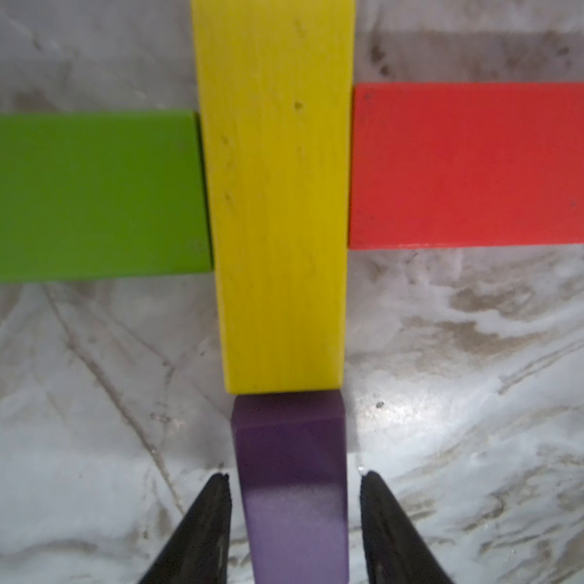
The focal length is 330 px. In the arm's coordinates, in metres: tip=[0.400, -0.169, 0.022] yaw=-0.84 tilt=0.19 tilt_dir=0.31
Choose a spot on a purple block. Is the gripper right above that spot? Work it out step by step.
Purple block: at (291, 455)
Where the gripper would land: (297, 488)
Error right in the image ≈ -0.002 m
Error up in the image ≈ 0.016 m
Image right, in the arm's axes = (cos(yaw), sin(yaw)) = (cos(-0.84), sin(-0.84)) = (0.667, -0.745)
Image up, in the arm's axes = (-sin(yaw), cos(yaw)) = (0.745, 0.667)
Move = error right × image right + error up × image up = -0.002 × (0.667, -0.745) + 0.016 × (0.745, 0.667) = (0.011, 0.012) m
Target = tip + move = (0.400, -0.169) + (0.011, 0.012) = (0.411, -0.157) m
Length of the move = √(0.011² + 0.012²) = 0.016 m
Lined up (within 0.02 m)? 0.016 < 0.02, so yes
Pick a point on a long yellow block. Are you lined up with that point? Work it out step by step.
Long yellow block: at (276, 201)
Where the gripper would land: (297, 488)
Error right in the image ≈ -0.004 m
Error up in the image ≈ 0.075 m
Image right, in the arm's axes = (cos(yaw), sin(yaw)) = (cos(-0.84), sin(-0.84)) = (0.667, -0.745)
Image up, in the arm's axes = (-sin(yaw), cos(yaw)) = (0.745, 0.667)
Move = error right × image right + error up × image up = -0.004 × (0.667, -0.745) + 0.075 × (0.745, 0.667) = (0.053, 0.053) m
Target = tip + move = (0.400, -0.169) + (0.053, 0.053) = (0.453, -0.116) m
Length of the move = √(0.053² + 0.053²) = 0.075 m
Lined up (within 0.02 m)? 0.075 ≥ 0.02, so no
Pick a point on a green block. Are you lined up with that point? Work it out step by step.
Green block: at (38, 196)
Where the gripper would land: (297, 488)
Error right in the image ≈ -0.050 m
Error up in the image ≈ 0.076 m
Image right, in the arm's axes = (cos(yaw), sin(yaw)) = (cos(-0.84), sin(-0.84)) = (0.667, -0.745)
Image up, in the arm's axes = (-sin(yaw), cos(yaw)) = (0.745, 0.667)
Move = error right × image right + error up × image up = -0.050 × (0.667, -0.745) + 0.076 × (0.745, 0.667) = (0.023, 0.088) m
Target = tip + move = (0.400, -0.169) + (0.023, 0.088) = (0.423, -0.081) m
Length of the move = √(0.023² + 0.088²) = 0.091 m
Lined up (within 0.02 m)? 0.091 ≥ 0.02, so no
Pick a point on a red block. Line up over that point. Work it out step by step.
Red block: at (493, 167)
Where the gripper would land: (297, 488)
Error right in the image ≈ 0.039 m
Error up in the image ≈ 0.081 m
Image right, in the arm's axes = (cos(yaw), sin(yaw)) = (cos(-0.84), sin(-0.84)) = (0.667, -0.745)
Image up, in the arm's axes = (-sin(yaw), cos(yaw)) = (0.745, 0.667)
Move = error right × image right + error up × image up = 0.039 × (0.667, -0.745) + 0.081 × (0.745, 0.667) = (0.086, 0.025) m
Target = tip + move = (0.400, -0.169) + (0.086, 0.025) = (0.486, -0.144) m
Length of the move = √(0.086² + 0.025²) = 0.090 m
Lined up to begin with (within 0.02 m)? 0.090 ≥ 0.02, so no
